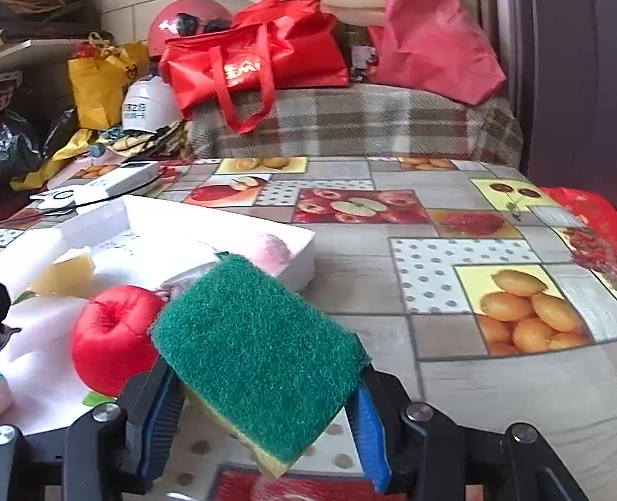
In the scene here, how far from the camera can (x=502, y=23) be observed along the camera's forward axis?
678 millimetres

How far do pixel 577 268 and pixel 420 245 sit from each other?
0.584 feet

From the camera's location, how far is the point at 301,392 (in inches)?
3.57

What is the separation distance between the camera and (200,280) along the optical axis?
112mm

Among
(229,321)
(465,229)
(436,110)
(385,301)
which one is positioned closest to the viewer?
(229,321)

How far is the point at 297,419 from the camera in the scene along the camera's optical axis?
0.280 feet

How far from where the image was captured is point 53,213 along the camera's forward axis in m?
0.460

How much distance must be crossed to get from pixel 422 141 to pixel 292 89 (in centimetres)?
29.4

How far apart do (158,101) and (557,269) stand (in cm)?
93.1

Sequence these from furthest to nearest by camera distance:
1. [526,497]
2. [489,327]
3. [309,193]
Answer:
[309,193] > [489,327] > [526,497]

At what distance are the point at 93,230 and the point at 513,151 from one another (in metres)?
0.788

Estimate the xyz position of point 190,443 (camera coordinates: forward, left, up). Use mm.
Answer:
(170, 60, -103)

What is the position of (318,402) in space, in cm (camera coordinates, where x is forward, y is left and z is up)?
(8.9, -0.3, -3.9)

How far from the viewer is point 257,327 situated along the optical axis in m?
0.103

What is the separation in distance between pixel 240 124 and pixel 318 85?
7.41 inches

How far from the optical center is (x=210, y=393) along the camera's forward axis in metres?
0.089

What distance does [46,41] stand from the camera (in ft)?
2.145

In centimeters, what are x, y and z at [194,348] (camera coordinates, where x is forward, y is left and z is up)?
(9.6, 3.1, -2.7)

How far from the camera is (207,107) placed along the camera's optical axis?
760 mm

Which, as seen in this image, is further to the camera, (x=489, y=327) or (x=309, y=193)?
(x=309, y=193)

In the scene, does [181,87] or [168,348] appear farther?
[181,87]

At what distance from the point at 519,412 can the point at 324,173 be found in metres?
0.479

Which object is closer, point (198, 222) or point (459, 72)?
point (198, 222)
